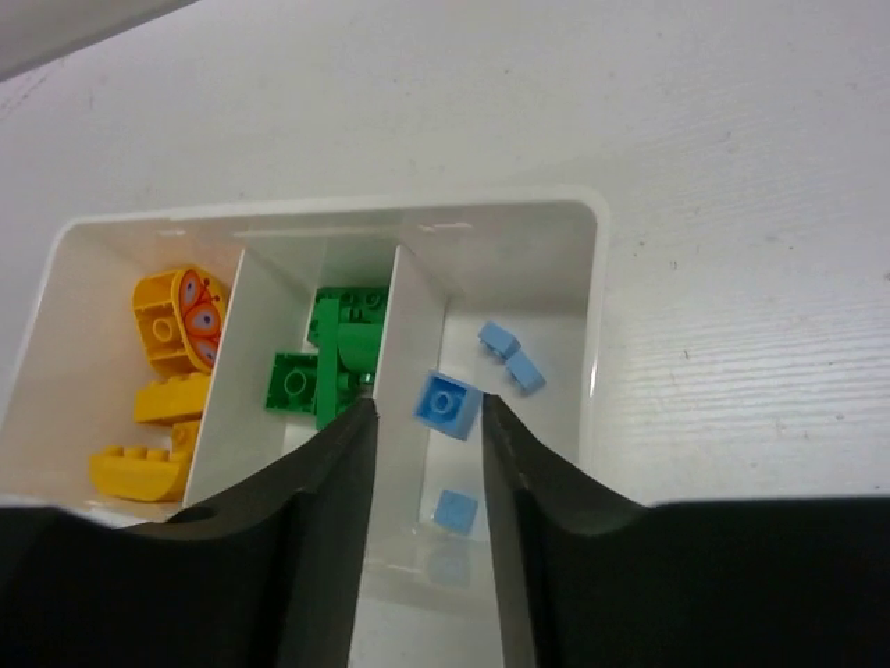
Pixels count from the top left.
> Is the gripper's fingertip position short of the small blue brick at (x=449, y=402) after moving 14 mm forward? Return JSON.
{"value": true}
> Which side of the frame should the small light-blue brick at (x=495, y=337) be slid toward to align with the gripper? Return JSON.
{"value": "left"}
